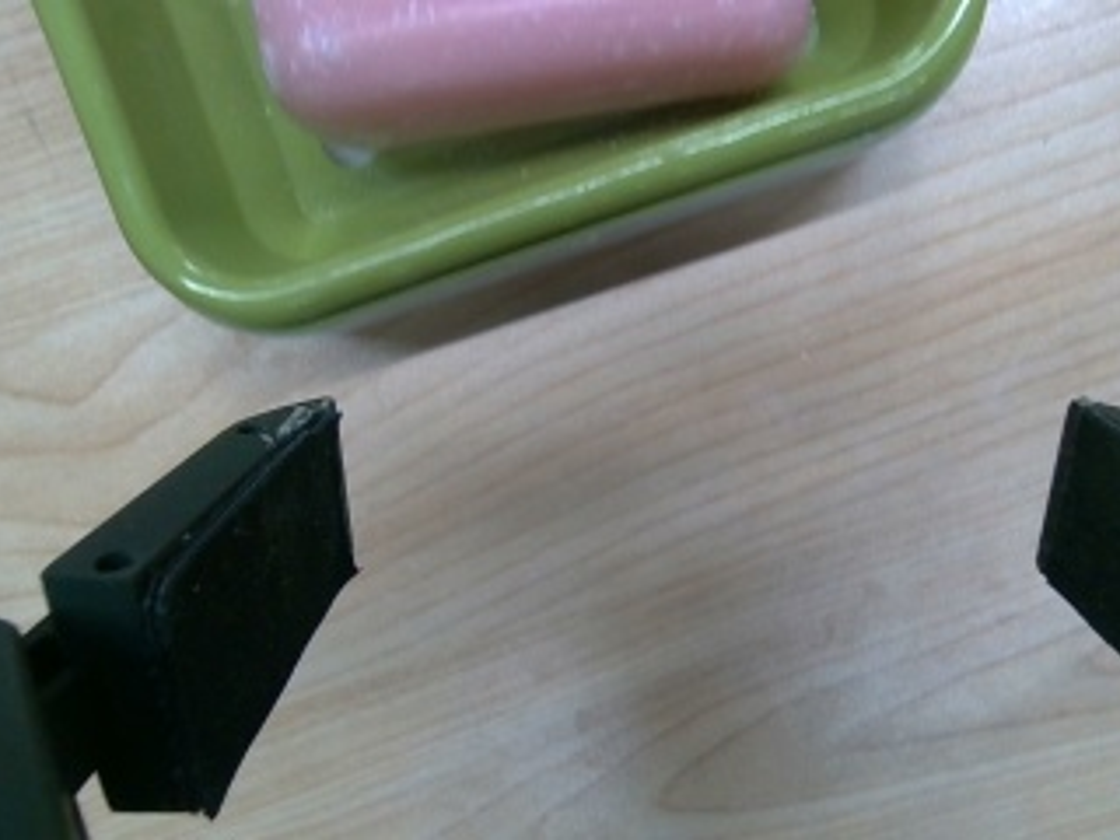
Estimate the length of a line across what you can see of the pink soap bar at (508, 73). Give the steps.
Physical size ≈ 7.0 cm
Opposite edges: (267, 73), (782, 73)
Apparent size = 782 - 267 = 515 px
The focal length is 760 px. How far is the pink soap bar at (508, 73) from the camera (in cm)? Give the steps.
Distance = focal length × physical size / apparent size = 760 × 7.0 / 515 = 10.3 cm
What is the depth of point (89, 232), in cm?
14.4
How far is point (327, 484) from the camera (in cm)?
8.4
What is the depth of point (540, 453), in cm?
14.7
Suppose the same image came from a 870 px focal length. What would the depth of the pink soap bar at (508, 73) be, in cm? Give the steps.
Distance = focal length × physical size / apparent size = 870 × 7.0 / 515 = 11.8 cm
